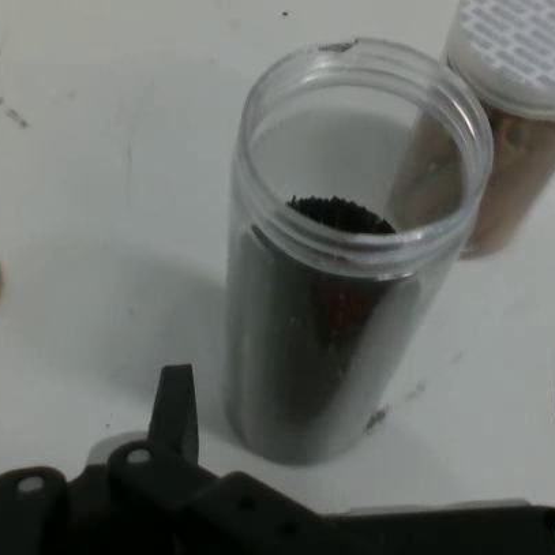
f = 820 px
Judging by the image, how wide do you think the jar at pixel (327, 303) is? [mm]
58

